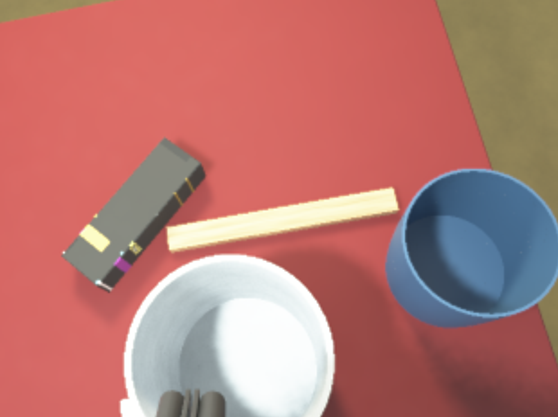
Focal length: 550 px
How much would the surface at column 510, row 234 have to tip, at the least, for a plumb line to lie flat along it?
Approx. 3 deg
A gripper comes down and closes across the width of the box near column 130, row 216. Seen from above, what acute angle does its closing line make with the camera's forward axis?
Approx. 53 deg
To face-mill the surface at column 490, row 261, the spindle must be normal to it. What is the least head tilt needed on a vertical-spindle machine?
Approx. 1 deg
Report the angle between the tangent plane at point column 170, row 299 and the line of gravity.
Approx. 0 deg
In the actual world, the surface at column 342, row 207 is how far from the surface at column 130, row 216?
Approx. 14.9 cm
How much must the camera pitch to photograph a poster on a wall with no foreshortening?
Approx. 72 deg
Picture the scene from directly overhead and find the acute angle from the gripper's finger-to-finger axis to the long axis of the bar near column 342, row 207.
Approx. 10 deg
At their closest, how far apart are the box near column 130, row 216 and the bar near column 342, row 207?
Approx. 0.5 cm
